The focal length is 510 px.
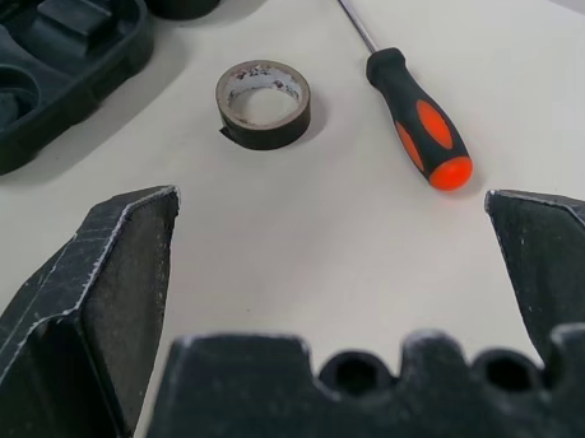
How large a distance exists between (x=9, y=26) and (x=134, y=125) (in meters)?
0.117

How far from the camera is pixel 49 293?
0.201ft

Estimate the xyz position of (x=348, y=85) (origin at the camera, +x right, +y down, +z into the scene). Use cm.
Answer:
(3.1, -7.4, 27.7)

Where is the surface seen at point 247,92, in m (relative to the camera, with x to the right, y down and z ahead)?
(-0.025, -0.070, 0.276)

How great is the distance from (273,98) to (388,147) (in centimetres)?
6.8

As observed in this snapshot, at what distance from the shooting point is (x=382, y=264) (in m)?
0.226

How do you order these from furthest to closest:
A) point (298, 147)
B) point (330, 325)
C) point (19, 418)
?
1. point (298, 147)
2. point (330, 325)
3. point (19, 418)

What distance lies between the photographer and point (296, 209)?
243 millimetres

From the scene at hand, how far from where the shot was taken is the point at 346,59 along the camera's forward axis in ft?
0.938

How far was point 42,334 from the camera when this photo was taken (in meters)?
0.058

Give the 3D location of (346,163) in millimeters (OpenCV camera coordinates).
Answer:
(27, -28, 253)

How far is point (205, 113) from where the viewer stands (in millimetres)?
273

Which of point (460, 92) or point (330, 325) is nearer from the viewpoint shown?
point (330, 325)

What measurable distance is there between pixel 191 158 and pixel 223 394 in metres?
0.224

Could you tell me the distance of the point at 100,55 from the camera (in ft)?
0.956

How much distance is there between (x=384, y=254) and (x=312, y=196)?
4.5 centimetres

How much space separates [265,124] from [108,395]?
0.652 feet

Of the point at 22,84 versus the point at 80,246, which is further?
the point at 22,84

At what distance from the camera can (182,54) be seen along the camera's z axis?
295mm

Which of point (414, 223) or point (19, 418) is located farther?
point (414, 223)

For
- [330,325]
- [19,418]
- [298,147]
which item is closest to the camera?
[19,418]

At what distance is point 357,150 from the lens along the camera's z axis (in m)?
0.256

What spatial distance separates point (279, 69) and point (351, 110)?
45mm
